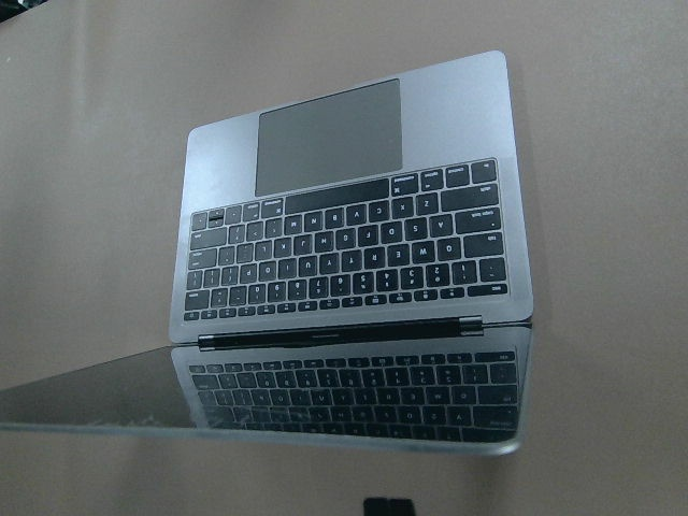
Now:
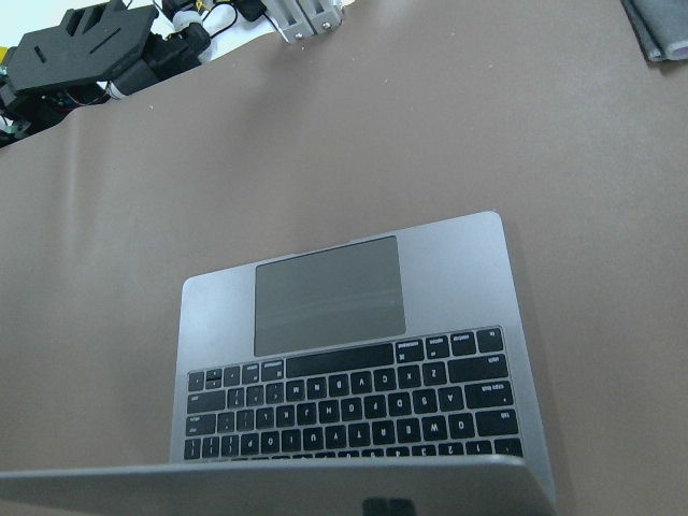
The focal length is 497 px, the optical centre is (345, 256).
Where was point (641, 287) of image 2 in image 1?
[638, 118]
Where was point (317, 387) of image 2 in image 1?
[314, 221]
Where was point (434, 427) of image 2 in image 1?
[423, 251]
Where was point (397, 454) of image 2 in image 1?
[386, 276]
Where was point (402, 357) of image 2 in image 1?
[397, 190]
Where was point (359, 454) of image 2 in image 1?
[350, 277]
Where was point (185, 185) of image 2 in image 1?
[193, 42]
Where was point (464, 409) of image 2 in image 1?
[454, 234]
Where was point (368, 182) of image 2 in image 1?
[375, 30]
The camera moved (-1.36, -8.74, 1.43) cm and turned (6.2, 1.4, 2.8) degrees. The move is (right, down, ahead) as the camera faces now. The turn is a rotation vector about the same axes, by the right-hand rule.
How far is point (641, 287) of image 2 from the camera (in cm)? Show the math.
In image 1: (638, 118)
Lens distortion: small
Corrected for the turn = (638, 118) rotated by (-6.2, -1.4, -2.8) degrees = (609, 163)
Parallax in y = 163 - 287 = -124 px
Pixels from centre = 163 - 256 = -93 px
Depth = (focal length * move down - pixels from centre * move ahead) / parallax = (497 * (-8.74) - (-93) * 1.43) / (-124) = (-4343.78 - (-132.99)) / (-124) = -4210.79 / (-124) = 34.0 cm
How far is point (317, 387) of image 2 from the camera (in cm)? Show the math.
In image 1: (314, 221)
Lens distortion: small
Corrected for the turn = (314, 221) rotated by (-6.2, -1.4, -2.8) degrees = (301, 277)
Parallax in y = 277 - 387 = -110 px
Pixels from centre = 277 - 256 = 21 px
Depth = (focal length * move down - pixels from centre * move ahead) / parallax = (497 * (-8.74) - 21 * 1.43) / (-110) = (-4343.78 - 30.03) / (-110) = -4373.81 / (-110) = 39.8 cm
